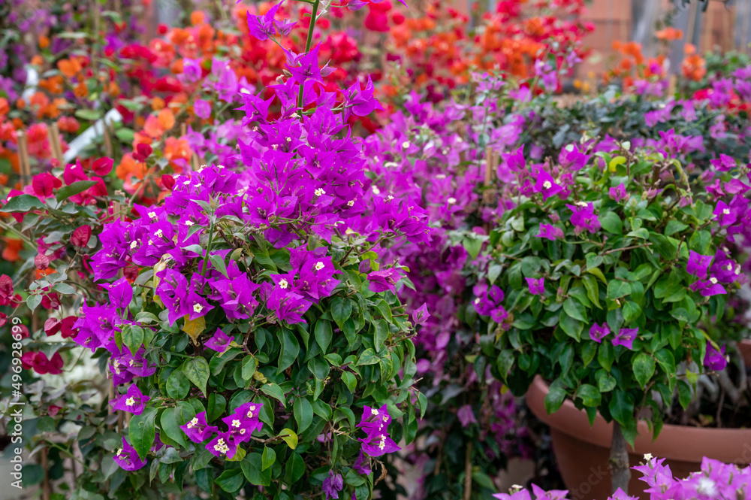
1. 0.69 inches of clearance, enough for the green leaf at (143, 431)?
No.
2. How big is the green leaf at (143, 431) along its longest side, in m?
0.062 meters.
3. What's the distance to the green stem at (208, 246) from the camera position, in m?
0.978 meters.
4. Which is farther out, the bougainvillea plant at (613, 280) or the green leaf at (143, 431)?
The bougainvillea plant.
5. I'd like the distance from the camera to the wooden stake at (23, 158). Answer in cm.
161.0 centimeters.
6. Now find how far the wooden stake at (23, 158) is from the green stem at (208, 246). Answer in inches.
32.4 inches.
